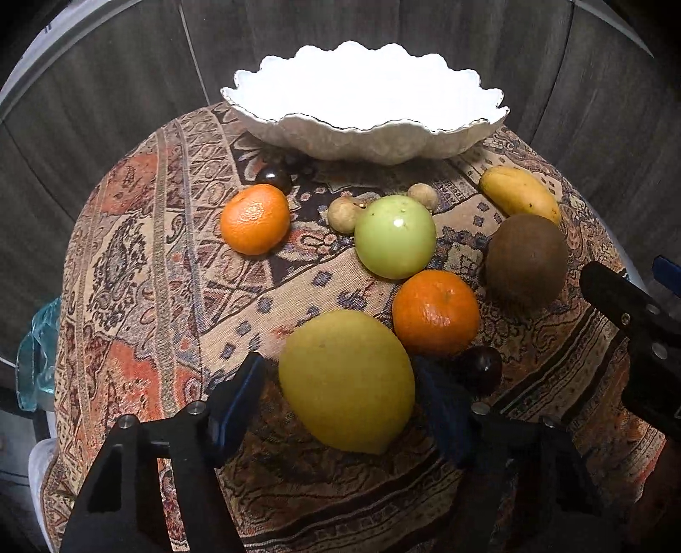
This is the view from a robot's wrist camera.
The distance between the lens and the point at (215, 378) is 130 mm.
The point at (414, 481) appears at a camera distance of 102 mm.
The range from the camera to the point at (310, 324) is 100 mm.
The distance from the camera to the point at (217, 426) is 67 mm.
The photo places the point at (192, 369) at a depth of 132 mm.
